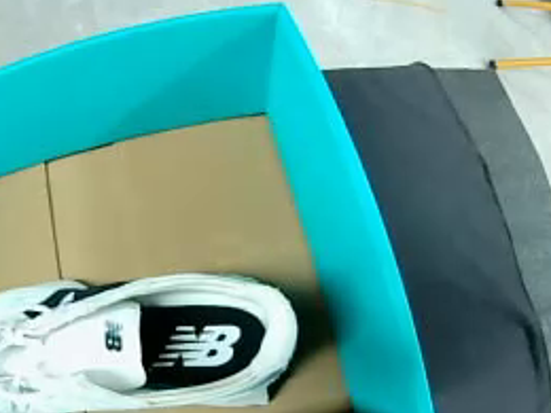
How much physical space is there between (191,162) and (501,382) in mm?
348

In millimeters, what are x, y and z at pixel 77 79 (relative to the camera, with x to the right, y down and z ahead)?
(-139, -101, 299)

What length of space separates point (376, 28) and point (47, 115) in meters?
1.527

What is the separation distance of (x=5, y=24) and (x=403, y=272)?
178.4 cm

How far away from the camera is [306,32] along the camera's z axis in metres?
1.539

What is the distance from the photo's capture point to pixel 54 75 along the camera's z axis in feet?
0.933

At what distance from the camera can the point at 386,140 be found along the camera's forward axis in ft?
1.425

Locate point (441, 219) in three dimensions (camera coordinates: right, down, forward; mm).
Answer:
(159, 5, 410)

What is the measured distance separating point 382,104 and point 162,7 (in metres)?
1.355

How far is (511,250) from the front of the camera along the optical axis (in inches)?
16.15

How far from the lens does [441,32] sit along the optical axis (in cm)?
165.0

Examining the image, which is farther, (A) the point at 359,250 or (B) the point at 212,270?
(B) the point at 212,270

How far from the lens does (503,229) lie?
0.417 meters

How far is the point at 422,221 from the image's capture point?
1.330 ft

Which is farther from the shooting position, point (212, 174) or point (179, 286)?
point (212, 174)

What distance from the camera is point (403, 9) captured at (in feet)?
5.488

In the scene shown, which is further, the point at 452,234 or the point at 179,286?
the point at 452,234

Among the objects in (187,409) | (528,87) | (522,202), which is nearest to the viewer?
(187,409)

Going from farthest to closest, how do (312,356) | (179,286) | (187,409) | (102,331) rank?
(312,356)
(187,409)
(179,286)
(102,331)

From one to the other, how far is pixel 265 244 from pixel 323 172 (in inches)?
3.78

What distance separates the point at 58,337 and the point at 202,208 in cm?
17.2

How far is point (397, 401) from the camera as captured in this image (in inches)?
9.39

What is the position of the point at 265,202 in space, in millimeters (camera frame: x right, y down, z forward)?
(-8, -4, 387)
